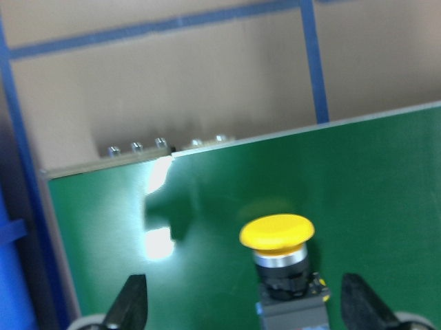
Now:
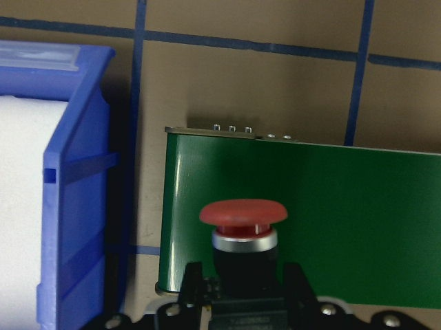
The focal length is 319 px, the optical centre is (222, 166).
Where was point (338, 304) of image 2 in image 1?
on the gripper
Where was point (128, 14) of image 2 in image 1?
out of view
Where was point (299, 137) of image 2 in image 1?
[253, 131]
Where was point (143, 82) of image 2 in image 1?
[26, 116]
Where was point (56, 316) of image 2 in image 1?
out of view
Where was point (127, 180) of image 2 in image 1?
[44, 250]
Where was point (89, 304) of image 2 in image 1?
out of view
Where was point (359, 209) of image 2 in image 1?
[357, 214]
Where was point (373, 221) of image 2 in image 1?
[383, 226]
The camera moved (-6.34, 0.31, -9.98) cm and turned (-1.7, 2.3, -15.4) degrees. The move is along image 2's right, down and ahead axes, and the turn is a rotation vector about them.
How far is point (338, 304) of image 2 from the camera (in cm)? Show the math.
Match in image 1: it moves with the camera, so can't triangulate
Depth ≈ 11.9 cm
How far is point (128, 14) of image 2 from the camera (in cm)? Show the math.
Match in image 1: out of view, so can't triangulate
Depth ≈ 33.6 cm
